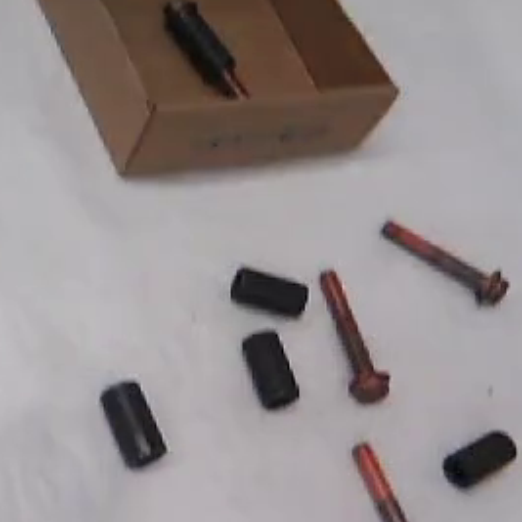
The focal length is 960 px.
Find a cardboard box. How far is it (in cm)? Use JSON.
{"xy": [167, 114], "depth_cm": 42.5}
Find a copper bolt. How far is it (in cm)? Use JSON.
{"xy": [391, 515], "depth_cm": 41.6}
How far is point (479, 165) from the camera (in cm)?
56.1
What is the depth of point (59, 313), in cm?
41.2
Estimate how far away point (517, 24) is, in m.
0.644
